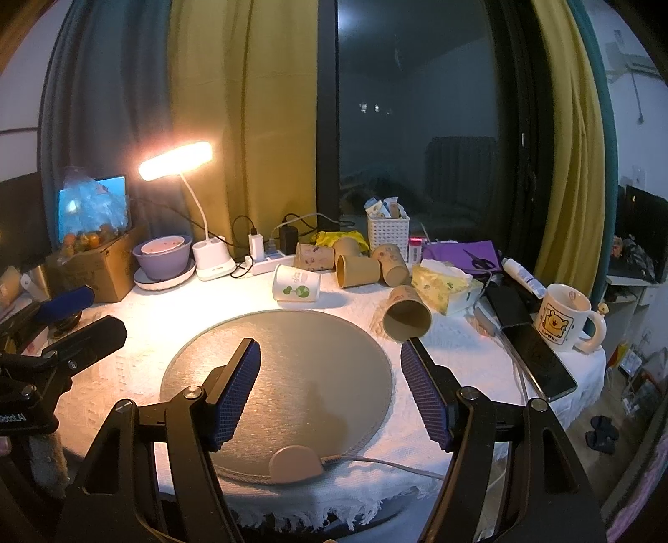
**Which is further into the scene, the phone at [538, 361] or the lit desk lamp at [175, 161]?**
lit desk lamp

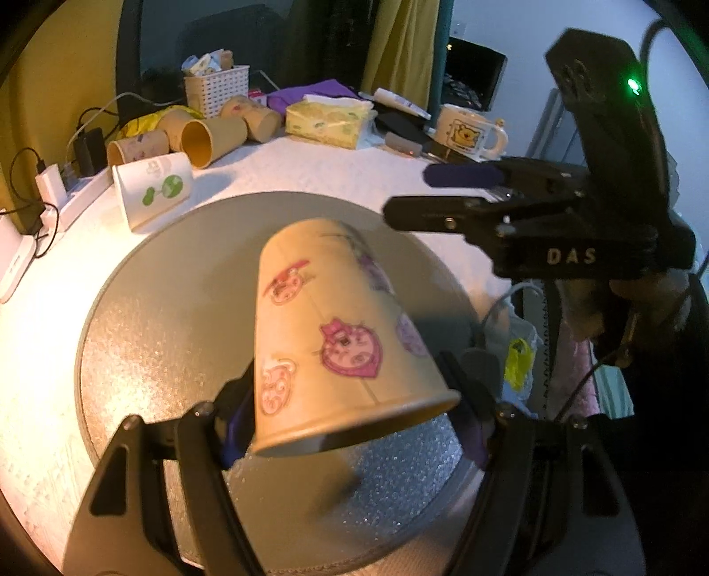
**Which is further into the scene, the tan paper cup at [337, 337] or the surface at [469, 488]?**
surface at [469, 488]

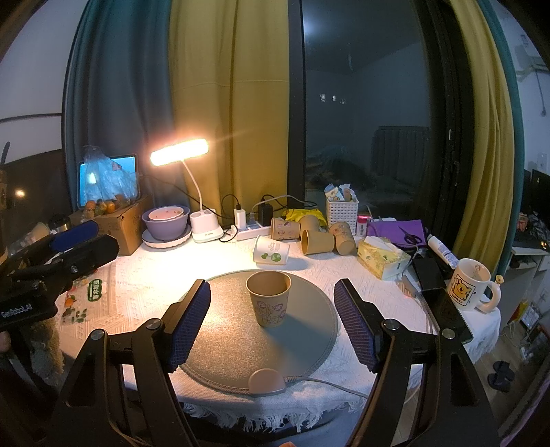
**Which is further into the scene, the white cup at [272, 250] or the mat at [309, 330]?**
white cup

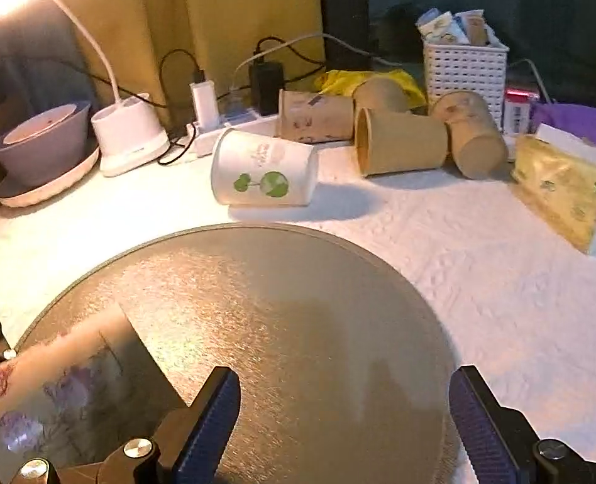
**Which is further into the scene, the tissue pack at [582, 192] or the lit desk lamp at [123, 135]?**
lit desk lamp

